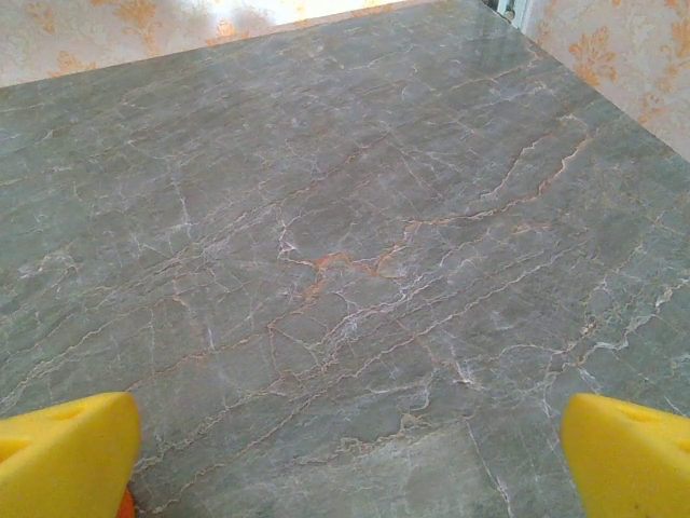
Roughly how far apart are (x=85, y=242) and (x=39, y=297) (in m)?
0.036

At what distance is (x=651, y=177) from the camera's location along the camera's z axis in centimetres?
22.4

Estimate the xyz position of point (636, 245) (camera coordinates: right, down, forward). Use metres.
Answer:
(0.135, -0.005, 0.196)

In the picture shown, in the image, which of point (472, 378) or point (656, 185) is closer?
point (472, 378)

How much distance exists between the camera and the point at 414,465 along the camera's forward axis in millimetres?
144

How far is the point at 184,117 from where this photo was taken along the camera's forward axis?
29.2 centimetres

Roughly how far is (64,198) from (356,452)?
0.730 feet

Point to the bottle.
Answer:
[127,503]

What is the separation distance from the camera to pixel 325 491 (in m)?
0.141

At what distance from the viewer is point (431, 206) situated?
0.724ft

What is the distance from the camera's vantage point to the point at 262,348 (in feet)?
0.578

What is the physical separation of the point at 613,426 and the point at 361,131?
0.223 meters

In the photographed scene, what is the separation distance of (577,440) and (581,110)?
0.795ft

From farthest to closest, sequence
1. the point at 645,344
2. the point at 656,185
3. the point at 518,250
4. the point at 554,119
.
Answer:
the point at 554,119 > the point at 656,185 > the point at 518,250 > the point at 645,344

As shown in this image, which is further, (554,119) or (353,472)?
(554,119)

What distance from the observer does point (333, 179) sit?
0.787 feet

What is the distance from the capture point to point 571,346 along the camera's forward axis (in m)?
0.167

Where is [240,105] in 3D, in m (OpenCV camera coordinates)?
(-0.076, -0.106, 0.296)
